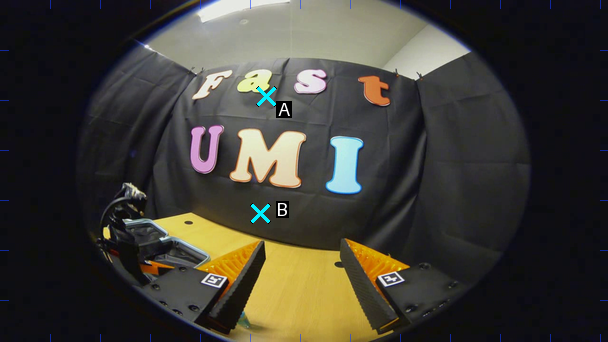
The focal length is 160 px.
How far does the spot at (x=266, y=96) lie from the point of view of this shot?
787 millimetres
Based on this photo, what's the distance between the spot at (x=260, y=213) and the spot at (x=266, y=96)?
767 millimetres
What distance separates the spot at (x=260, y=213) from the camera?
743 millimetres
